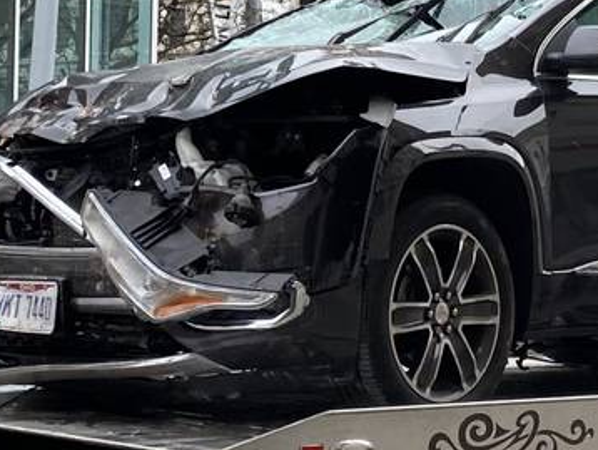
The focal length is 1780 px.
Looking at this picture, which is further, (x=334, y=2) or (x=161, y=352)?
(x=334, y=2)

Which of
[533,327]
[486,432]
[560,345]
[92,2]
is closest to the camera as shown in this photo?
[486,432]

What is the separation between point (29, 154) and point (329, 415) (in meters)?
1.69

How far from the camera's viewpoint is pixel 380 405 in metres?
5.32

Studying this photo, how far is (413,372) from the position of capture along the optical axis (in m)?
5.48

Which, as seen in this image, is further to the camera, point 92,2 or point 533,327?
point 92,2

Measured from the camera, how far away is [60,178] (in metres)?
5.64

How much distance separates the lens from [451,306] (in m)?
5.58

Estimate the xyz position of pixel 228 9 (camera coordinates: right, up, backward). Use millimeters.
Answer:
(-1310, 3988, -33034)

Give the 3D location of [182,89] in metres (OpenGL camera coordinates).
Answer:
(-0.35, 0.41, -5.39)

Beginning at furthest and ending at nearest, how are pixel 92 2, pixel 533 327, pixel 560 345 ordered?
pixel 92 2, pixel 560 345, pixel 533 327

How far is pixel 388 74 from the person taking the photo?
5.37 metres

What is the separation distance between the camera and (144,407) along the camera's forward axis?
5.51 m

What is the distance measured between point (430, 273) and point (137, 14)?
2171 cm

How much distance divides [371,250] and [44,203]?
3.37 ft

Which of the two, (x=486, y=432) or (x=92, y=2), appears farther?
(x=92, y=2)

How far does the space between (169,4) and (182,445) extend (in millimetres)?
29950

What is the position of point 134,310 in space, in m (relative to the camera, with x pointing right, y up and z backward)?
(-0.47, -0.25, -5.18)

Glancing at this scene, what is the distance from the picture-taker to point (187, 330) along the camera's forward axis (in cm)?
517

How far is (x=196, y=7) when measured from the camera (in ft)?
118

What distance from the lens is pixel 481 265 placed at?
5671mm

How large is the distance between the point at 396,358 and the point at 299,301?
42 cm

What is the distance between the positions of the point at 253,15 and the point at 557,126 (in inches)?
768
